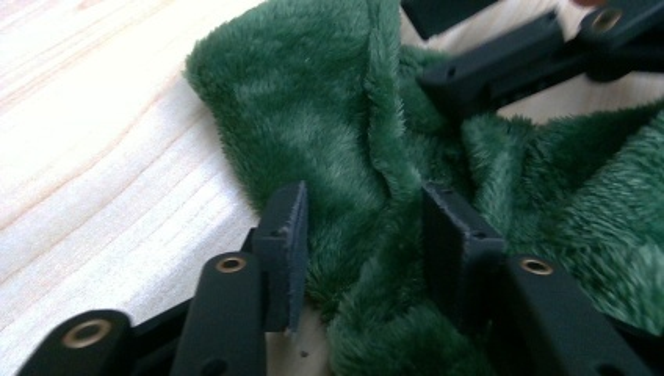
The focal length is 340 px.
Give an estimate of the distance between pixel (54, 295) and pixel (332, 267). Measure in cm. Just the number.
8.1

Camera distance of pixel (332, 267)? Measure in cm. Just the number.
9.3

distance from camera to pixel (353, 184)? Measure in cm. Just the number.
9.9

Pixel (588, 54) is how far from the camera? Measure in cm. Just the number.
8.9

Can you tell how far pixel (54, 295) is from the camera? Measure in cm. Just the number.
9.8

